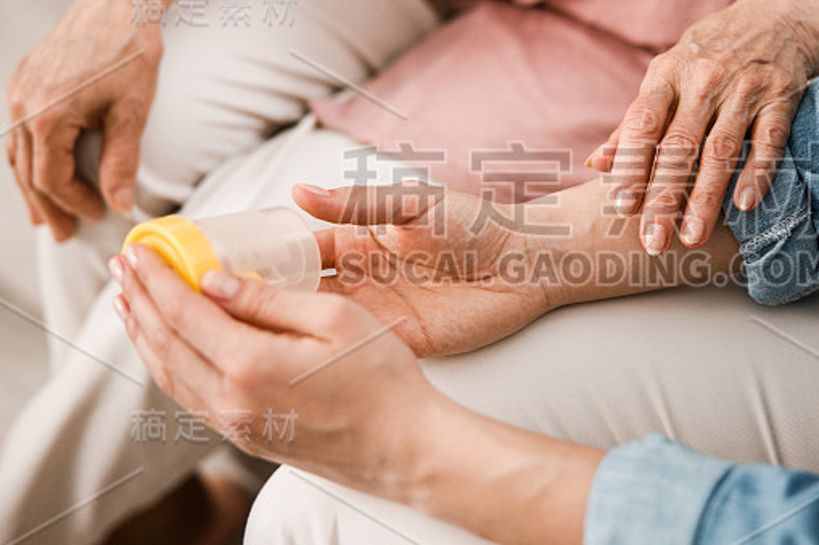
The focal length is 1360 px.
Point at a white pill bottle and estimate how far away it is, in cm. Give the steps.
Position in the image: (237, 246)
Edges: (127, 237), (319, 254)
Size in pixels = √((319 - 127)² + (254 - 237)²) = 193 px
Real size ≈ 8.8 cm
Distance from the camera = focal length · real size / size in pixels = 1360 · 8.8 / 193 = 62.0 cm
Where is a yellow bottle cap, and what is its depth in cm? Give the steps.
Position in the image: (177, 246)
Edges: (139, 224), (219, 269)
Size in pixels = √((219 - 139)² + (269 - 224)²) = 92 px
Real size ≈ 4.1 cm
Distance from the camera = focal length · real size / size in pixels = 1360 · 4.1 / 92 = 60.6 cm
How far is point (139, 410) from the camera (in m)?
0.787
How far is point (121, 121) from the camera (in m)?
0.808
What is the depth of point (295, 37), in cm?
82.7
